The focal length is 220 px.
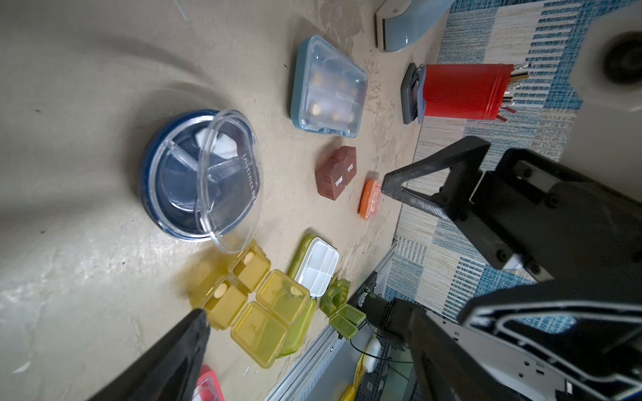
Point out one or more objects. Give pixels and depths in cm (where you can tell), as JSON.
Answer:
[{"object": "clear lid", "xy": [200, 176]}, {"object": "brown two-cell pillbox", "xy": [336, 174], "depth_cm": 24.2}]

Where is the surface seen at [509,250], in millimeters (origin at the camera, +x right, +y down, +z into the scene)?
(138, 36, 155)

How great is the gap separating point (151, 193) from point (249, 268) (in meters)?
0.09

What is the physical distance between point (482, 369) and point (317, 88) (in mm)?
180

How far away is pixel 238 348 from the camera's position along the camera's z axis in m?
0.21

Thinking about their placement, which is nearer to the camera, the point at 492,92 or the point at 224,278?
the point at 224,278

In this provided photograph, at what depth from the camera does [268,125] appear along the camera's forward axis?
0.17 m

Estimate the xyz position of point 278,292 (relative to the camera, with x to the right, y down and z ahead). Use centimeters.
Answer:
(-2.7, 7.6, 18.7)

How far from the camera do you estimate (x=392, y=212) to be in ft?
1.99

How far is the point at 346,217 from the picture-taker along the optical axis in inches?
13.78

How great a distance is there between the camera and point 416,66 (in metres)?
0.45

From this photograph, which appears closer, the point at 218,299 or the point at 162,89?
the point at 162,89

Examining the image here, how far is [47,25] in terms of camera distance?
78mm

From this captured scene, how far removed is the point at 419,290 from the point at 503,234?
2.339ft

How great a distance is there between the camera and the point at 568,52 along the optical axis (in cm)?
49.6

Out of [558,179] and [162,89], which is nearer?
[162,89]

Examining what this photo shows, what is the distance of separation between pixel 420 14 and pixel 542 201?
222 mm

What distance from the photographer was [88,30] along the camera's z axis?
0.09m
